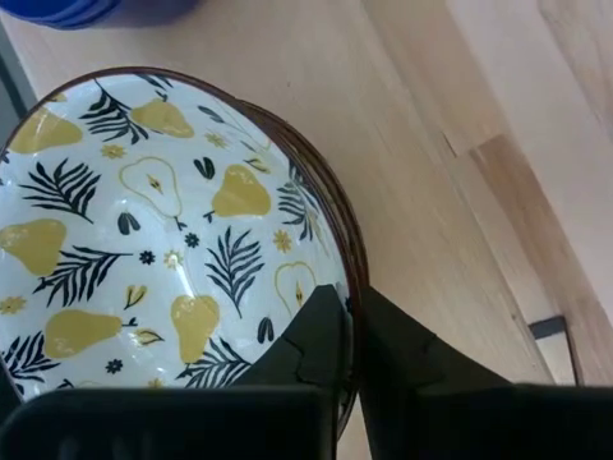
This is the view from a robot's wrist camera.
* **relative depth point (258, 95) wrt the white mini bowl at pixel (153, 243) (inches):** 1.4
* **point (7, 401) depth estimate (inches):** 86.1
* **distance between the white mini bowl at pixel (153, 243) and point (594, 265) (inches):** 10.6
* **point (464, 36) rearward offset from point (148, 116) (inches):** 6.0
